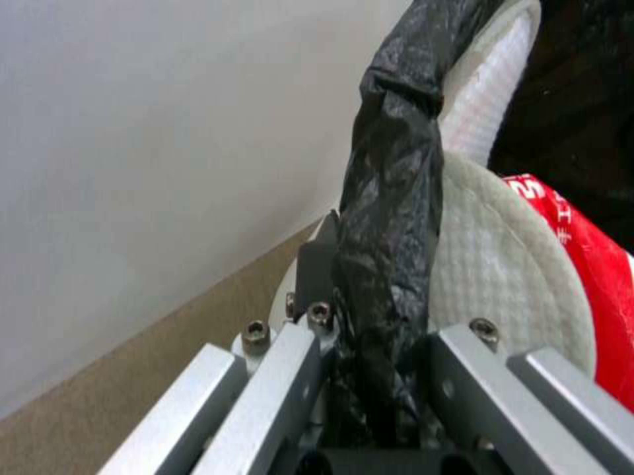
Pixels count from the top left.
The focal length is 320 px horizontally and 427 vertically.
Prompt: I'm trying to figure out if point x=237, y=293 or point x=238, y=423 is closer to the camera. Which? Answer in JSON.
Response: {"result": "point x=238, y=423"}

Prompt: Find the distance between point x=579, y=126 and the camera. I need it in centimeters. Answer in JSON.
Response: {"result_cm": 17.4}

Prompt: What is the depth value of point x=19, y=298? I need it in centimeters. Answer in JSON.
Response: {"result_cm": 30.4}

Prompt: depth from camera for point x=193, y=39
I need it in centimeters. Answer in JSON.
Response: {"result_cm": 29.6}

Prompt: Depth to point x=257, y=296, please. I need it in centimeters. Answer in JSON.
Response: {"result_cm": 47.8}

Prompt: Depth to point x=262, y=285, please. I need it in centimeters. Answer in JSON.
Response: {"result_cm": 48.6}

Prompt: Estimate the distance that separates point x=579, y=126 and point x=238, y=423. I need it in centimeters. Answer in JSON.
Response: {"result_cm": 20.6}

